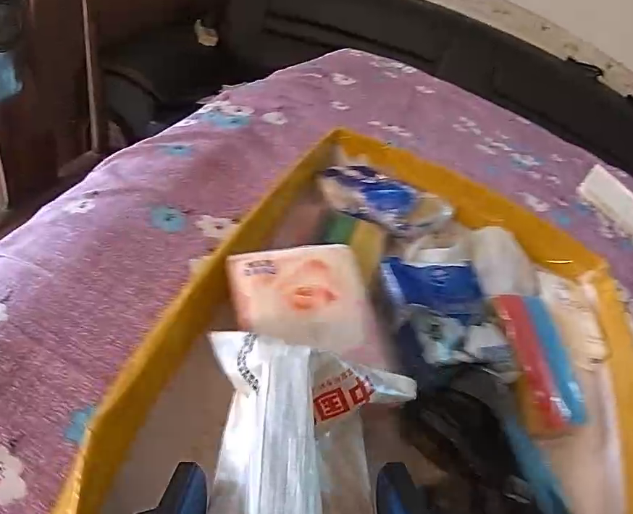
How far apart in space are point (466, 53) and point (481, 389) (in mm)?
1519

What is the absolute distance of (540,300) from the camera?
24.2 cm

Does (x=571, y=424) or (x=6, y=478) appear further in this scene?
(x=571, y=424)

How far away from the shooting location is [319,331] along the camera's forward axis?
16.9 centimetres

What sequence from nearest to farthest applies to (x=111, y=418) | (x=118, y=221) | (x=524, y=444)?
(x=111, y=418), (x=524, y=444), (x=118, y=221)

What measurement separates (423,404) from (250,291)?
7.9 centimetres

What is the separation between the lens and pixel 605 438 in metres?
0.200

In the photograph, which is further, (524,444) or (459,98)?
(459,98)

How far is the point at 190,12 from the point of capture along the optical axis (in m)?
1.421

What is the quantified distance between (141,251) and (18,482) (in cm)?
13.2

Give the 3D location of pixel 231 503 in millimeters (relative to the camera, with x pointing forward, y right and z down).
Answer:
(92, -20, 57)

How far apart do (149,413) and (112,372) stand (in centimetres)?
3.3

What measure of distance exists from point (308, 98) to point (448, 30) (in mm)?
1217

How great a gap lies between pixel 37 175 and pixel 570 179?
32.95 inches

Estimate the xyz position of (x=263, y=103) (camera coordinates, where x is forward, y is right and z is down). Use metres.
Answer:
(0.408, -0.047, -0.148)

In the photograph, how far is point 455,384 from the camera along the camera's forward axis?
16.3 centimetres

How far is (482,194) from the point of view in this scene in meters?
0.306

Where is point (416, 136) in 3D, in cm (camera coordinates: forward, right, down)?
(46.6, 10.7, -13.4)

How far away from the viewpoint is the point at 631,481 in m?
0.164

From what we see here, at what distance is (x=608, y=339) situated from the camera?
247 millimetres

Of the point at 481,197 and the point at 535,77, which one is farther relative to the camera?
the point at 535,77

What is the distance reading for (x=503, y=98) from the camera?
1.399 meters

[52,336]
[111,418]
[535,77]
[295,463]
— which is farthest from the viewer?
[535,77]
